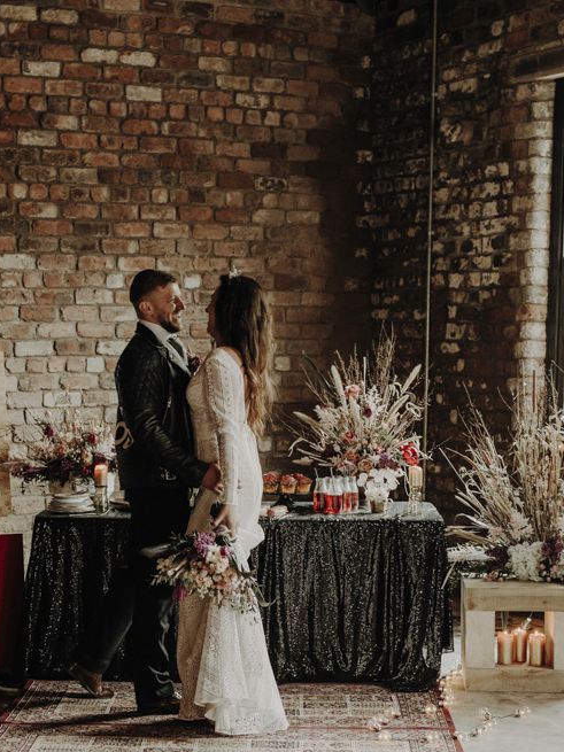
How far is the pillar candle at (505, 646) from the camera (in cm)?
457.4
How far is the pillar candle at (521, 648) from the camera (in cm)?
459.4
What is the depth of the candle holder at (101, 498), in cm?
470.3
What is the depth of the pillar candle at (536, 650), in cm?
454.7
